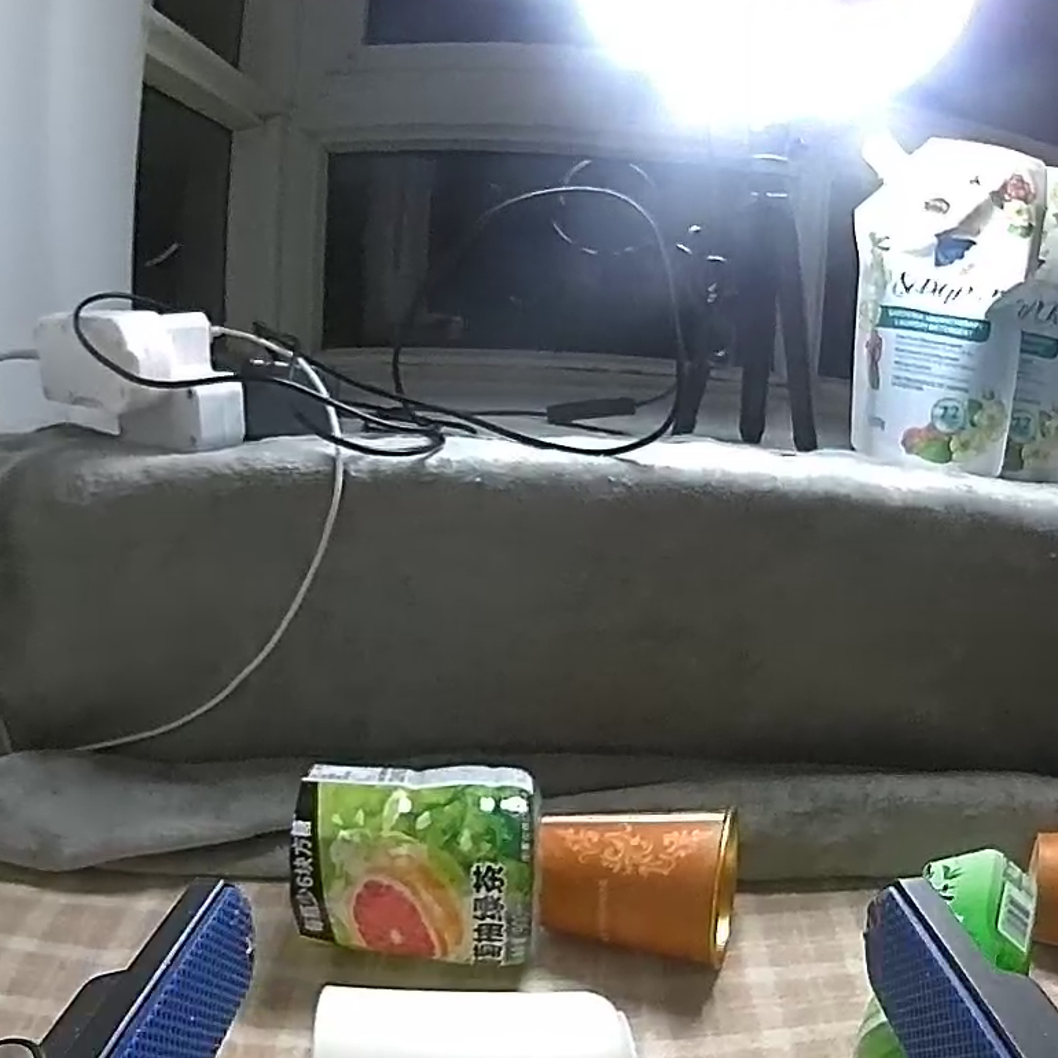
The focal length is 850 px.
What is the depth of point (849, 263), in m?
1.012
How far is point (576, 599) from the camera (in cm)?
40.5
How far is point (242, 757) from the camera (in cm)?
43.6
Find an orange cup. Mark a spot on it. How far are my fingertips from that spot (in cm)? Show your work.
Where the fingertips would meet: at (559, 876), depth ~ 13.1 cm
Orange cup: at (617, 878), depth ~ 34.4 cm
Forward = object depth - fingertip depth = 34.4 - 13.1 = 21.3 cm
Right of the fingertips ~ 2.4 cm
Down from the fingertips ~ 5.8 cm
Total distance = sqrt(forward**2 + right**2 + down**2) = sqrt(21.3**2 + 2.4**2 + 5.8**2) = 22.2 cm
